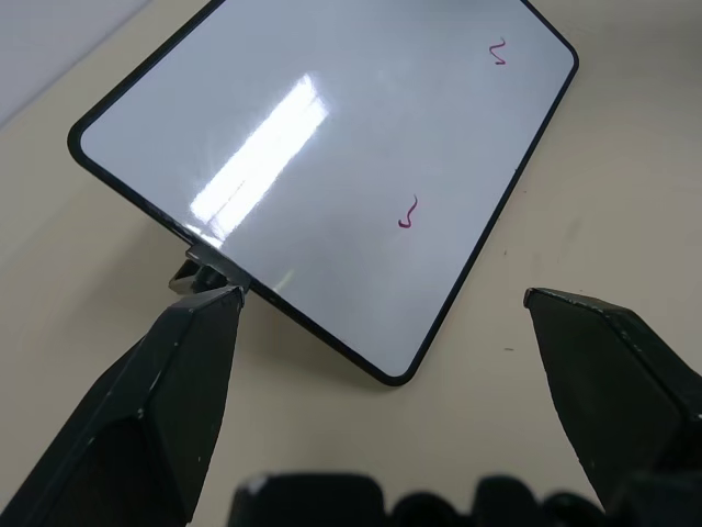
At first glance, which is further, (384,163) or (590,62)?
(590,62)

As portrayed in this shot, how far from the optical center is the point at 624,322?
0.07 m

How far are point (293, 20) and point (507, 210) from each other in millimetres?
163

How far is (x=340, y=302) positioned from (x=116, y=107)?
0.13m

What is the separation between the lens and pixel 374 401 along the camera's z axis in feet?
0.72

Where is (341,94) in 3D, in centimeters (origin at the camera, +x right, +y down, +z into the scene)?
(-0.5, -9.2, 23.4)

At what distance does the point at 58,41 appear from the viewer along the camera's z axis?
42.9cm

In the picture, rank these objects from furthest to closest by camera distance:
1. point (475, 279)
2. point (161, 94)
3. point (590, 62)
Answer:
1. point (590, 62)
2. point (475, 279)
3. point (161, 94)

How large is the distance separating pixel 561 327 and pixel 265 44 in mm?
203

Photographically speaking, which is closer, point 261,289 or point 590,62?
point 261,289

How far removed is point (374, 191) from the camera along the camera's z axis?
0.23m

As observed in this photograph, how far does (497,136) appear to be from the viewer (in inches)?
10.58

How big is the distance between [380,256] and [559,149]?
0.15 m

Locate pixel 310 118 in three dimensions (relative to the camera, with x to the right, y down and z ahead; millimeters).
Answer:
(-21, -76, 224)

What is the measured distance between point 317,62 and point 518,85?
139 mm

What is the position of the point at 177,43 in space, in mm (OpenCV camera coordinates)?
(-82, -106, 204)

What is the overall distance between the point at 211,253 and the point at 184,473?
135mm

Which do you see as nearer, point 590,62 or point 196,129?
point 196,129

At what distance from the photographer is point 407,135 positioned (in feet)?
0.80

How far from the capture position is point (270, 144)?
0.700 ft

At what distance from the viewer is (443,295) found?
0.772ft

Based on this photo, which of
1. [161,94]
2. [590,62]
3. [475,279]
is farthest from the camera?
[590,62]

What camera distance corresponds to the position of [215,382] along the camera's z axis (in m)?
0.08
